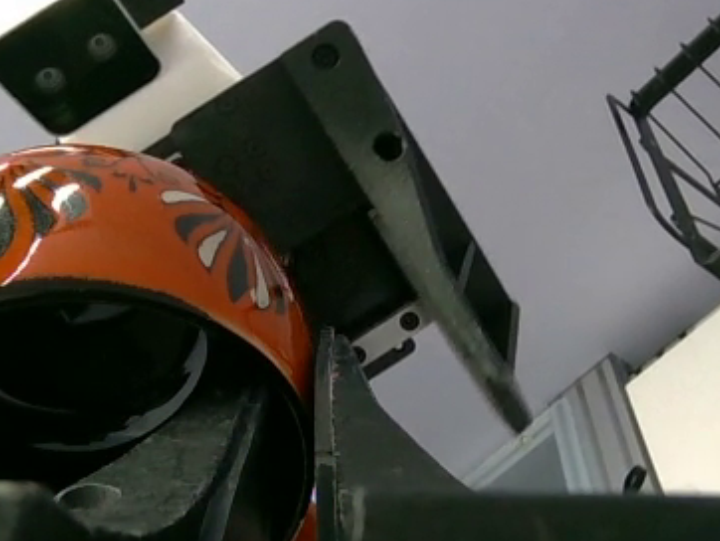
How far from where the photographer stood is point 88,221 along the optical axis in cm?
10.9

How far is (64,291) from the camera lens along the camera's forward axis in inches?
3.95

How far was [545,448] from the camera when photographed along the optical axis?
85.4 centimetres

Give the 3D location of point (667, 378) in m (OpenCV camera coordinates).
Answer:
(0.293, 0.103, 0.759)

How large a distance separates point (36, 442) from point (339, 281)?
0.118 metres

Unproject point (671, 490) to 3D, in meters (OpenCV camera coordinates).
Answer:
(0.267, 0.189, 0.685)

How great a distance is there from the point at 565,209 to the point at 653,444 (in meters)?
0.230

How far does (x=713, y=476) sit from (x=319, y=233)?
547 mm

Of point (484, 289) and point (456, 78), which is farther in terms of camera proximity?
point (456, 78)

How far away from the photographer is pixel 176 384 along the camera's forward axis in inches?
6.13

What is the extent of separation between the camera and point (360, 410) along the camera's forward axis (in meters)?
0.103

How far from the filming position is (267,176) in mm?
226

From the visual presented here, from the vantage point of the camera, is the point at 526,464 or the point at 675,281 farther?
the point at 526,464

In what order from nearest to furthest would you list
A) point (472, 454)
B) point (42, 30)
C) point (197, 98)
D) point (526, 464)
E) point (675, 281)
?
1. point (42, 30)
2. point (197, 98)
3. point (675, 281)
4. point (526, 464)
5. point (472, 454)

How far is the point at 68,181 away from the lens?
4.51 inches

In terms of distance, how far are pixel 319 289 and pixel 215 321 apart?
0.442ft

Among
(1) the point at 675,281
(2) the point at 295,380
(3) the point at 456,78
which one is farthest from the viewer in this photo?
(1) the point at 675,281

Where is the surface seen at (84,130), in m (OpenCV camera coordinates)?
(-0.084, -0.043, 0.234)

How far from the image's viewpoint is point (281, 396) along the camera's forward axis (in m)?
0.117

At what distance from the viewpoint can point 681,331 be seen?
32.49 inches

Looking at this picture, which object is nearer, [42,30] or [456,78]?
[42,30]

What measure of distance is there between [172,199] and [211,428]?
41mm

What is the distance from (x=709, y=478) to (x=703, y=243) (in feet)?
1.017
